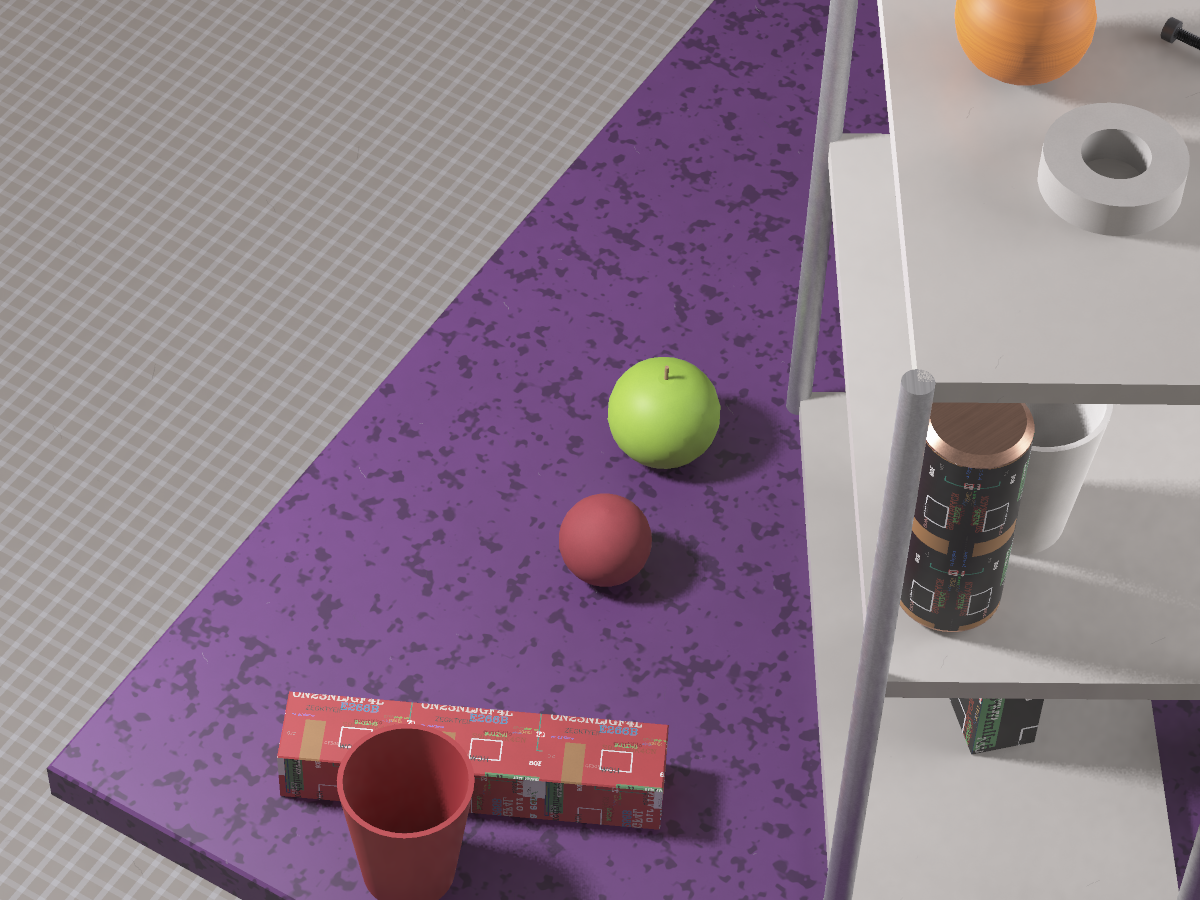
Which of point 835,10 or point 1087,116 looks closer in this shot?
point 1087,116

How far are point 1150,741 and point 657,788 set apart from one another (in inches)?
11.18

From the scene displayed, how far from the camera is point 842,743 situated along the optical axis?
5.941ft

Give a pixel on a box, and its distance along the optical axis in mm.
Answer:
[499, 754], 1769 mm

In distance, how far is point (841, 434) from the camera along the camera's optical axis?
1.96 meters

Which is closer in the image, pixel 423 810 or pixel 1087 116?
pixel 1087 116

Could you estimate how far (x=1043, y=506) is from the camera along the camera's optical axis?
1583 millimetres

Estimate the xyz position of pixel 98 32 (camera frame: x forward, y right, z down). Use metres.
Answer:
(3.256, -0.503, -0.419)

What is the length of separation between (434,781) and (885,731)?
26.0cm

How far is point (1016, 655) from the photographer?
1580mm

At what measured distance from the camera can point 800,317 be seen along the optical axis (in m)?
1.92

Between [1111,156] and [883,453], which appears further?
[883,453]

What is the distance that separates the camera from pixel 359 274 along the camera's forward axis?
10.020 ft

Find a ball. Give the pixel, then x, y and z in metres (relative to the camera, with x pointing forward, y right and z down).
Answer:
(605, 540), at (1.854, 0.003, 0.052)

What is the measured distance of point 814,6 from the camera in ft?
7.28

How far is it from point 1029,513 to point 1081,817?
26.6cm

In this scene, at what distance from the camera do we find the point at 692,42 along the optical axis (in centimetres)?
219.2

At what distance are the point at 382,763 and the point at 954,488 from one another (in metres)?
0.39

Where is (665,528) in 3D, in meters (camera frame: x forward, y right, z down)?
(1.922, 0.039, 0.046)
